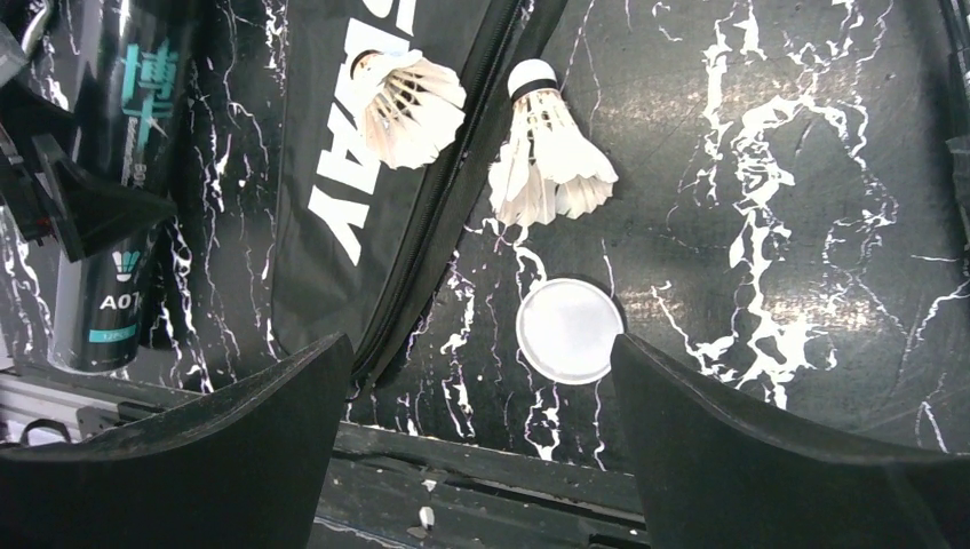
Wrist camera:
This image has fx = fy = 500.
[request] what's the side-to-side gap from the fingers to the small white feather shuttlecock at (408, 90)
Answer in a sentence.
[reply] Measured left/right from the fingertips, the small white feather shuttlecock at (408, 90) sits 43 mm to the left.
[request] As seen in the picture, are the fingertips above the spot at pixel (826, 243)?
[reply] No.
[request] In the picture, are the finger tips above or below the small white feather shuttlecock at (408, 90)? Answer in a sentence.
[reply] The finger tips appear below the small white feather shuttlecock at (408, 90) in the picture.
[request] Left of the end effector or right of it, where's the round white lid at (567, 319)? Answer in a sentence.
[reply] With the gripper as reference, the round white lid at (567, 319) sits to the right.
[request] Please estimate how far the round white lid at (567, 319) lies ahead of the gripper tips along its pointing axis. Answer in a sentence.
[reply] The fingertips would come level with the round white lid at (567, 319) after a forward move of 97 mm.
